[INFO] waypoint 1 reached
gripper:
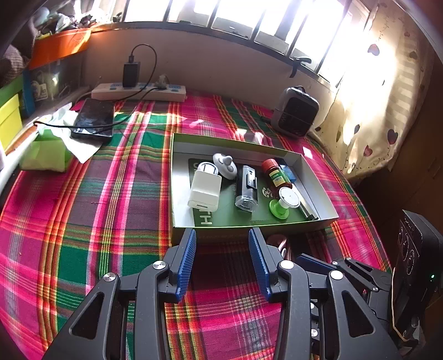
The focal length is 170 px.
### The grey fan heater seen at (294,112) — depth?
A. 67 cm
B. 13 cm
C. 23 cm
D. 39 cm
D

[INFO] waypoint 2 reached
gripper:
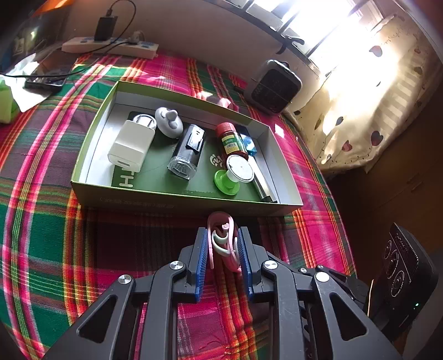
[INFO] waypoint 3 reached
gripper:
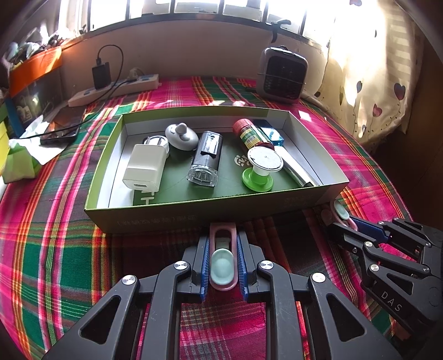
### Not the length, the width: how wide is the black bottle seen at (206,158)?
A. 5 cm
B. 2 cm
B

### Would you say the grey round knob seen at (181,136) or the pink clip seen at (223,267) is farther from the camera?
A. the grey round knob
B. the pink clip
A

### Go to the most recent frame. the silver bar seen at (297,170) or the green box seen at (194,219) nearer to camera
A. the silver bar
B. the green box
B

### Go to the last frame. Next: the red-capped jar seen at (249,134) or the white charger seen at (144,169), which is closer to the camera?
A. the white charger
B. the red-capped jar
A

